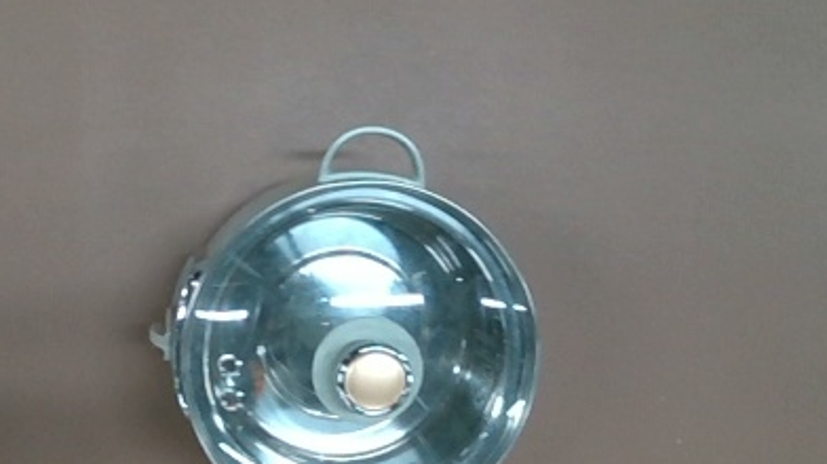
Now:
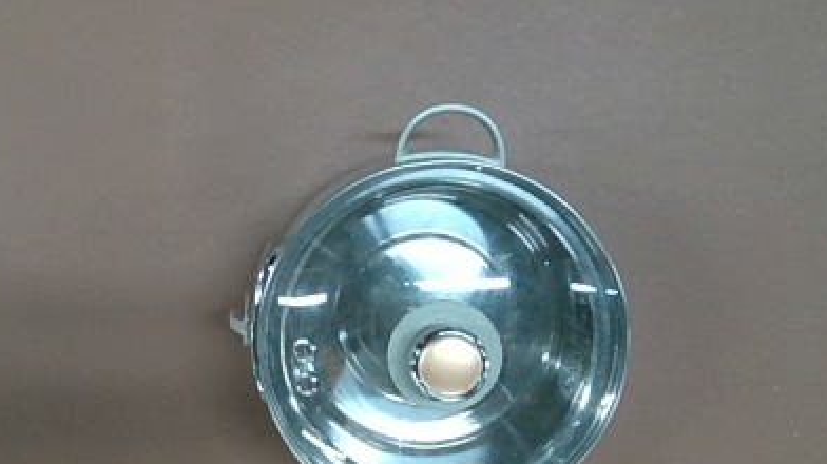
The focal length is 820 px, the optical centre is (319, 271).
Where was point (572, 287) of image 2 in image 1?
[484, 303]
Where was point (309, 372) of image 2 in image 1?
[233, 387]
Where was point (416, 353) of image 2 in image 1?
[342, 368]
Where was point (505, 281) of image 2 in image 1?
[419, 298]
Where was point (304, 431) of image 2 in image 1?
[225, 446]
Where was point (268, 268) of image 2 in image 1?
[193, 284]
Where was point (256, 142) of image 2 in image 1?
[175, 156]
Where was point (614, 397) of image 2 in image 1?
[524, 409]
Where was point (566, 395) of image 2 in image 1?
[478, 407]
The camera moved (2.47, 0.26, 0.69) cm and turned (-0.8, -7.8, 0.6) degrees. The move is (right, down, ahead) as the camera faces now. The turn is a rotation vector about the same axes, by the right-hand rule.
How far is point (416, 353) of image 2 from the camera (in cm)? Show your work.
Match in image 1: (342, 368)
Lens distortion: small
Without the rotation = (342, 368) rotated by (0.8, 7.8, -0.6) degrees = (456, 357)
Parallax in x = 456 - 416 = 40 px
Pixels from centre = 456 - 319 = 137 px
Depth = (focal length · move right - pixels from centre · move ahead) / parallax = (820 · 2.47 - 137 · 0.69) / 40 = (2025.4 - 94.53) / 40 = 1930.87 / 40 = 48.3 cm
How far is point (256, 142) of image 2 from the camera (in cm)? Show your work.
Match in image 1: (175, 156)
Lens distortion: small
Without the rotation = (175, 156) rotated by (0.8, 7.8, -0.6) degrees = (287, 147)
Parallax in x = 287 - 256 = 31 px
Pixels from centre = 287 - 319 = -32 px
Depth = (focal length · move right - pixels from centre · move ahead) / parallax = (820 · 2.47 - (-32) · 0.69) / 31 = (2025.4 - (-22.08)) / 31 = 2047.48 / 31 = 66.0 cm
